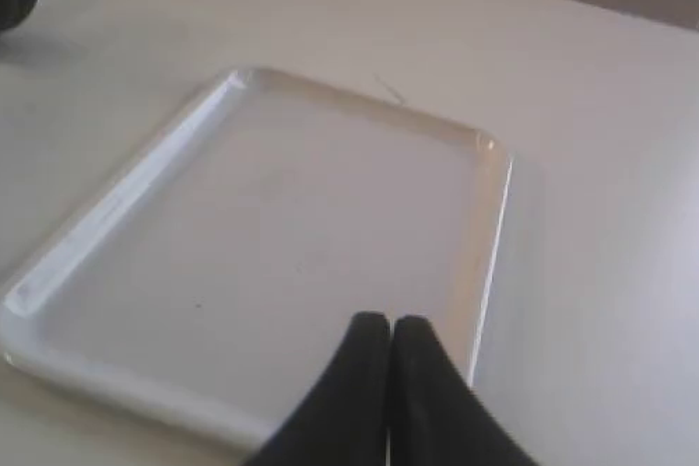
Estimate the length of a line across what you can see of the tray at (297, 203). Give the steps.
Real size ≈ 21.0 cm
Edge pixels: (83, 208), (481, 323)
Size in the image = √((481 - 83)² + (323 - 208)²) = 414 px
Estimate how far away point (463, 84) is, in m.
0.542
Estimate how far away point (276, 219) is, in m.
0.381
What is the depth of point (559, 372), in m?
0.329
